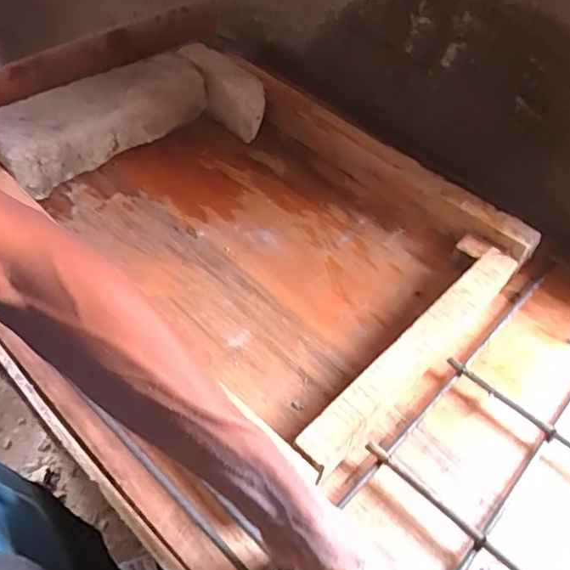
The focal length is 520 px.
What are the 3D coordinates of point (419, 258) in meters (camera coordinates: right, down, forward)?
(0.169, -0.033, 0.647)

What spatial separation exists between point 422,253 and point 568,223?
0.207 m

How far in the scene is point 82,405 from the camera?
50.1 centimetres

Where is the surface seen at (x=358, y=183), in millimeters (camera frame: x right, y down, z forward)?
(104, -143, 724)

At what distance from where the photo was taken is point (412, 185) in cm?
66.3

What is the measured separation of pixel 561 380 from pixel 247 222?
1.340ft

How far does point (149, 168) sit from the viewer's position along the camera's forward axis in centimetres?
73.7

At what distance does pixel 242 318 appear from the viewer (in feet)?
1.901

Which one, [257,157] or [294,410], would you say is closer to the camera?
[294,410]

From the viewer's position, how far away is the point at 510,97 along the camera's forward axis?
65.5cm

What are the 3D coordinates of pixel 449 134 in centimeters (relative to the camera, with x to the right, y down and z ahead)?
(23.8, -21.7, 74.2)

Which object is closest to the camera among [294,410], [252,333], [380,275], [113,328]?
[113,328]

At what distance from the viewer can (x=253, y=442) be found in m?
0.327

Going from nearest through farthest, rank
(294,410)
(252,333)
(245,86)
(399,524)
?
(399,524) < (294,410) < (252,333) < (245,86)

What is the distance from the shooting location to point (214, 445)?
324 mm

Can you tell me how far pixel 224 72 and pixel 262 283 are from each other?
0.360 metres

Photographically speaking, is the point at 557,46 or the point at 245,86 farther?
the point at 245,86

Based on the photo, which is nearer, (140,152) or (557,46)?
(557,46)

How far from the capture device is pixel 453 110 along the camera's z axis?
2.396 feet

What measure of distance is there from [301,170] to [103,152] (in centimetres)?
27.4

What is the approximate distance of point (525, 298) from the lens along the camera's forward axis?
0.607 metres

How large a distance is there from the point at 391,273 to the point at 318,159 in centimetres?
23.4

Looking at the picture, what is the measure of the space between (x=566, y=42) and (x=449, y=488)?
19.67 inches
